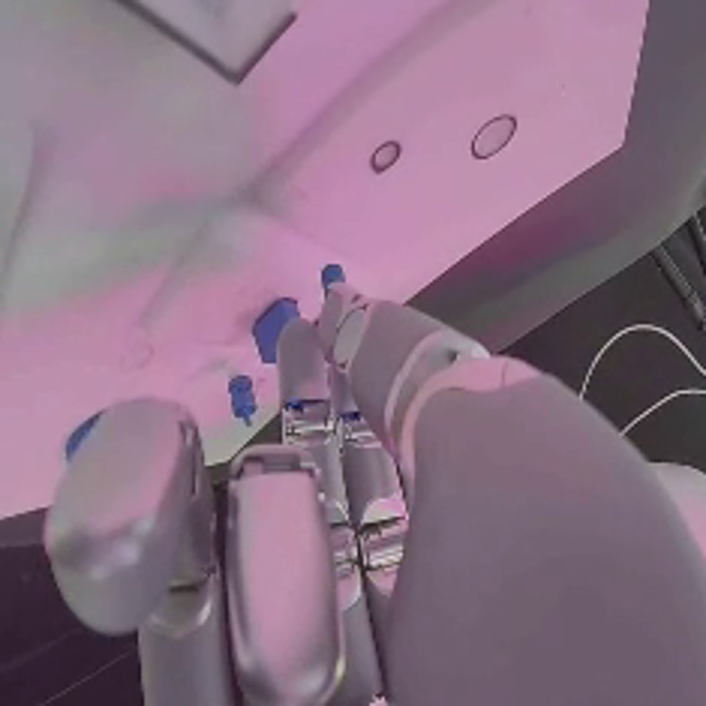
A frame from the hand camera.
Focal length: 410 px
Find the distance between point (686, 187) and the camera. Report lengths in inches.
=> 13.9 in
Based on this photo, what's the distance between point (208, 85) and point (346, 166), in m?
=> 0.060 m
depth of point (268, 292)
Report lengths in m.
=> 0.195 m
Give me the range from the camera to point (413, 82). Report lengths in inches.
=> 5.0 in
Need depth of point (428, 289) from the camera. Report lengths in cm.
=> 30.2 cm
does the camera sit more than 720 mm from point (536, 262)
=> no
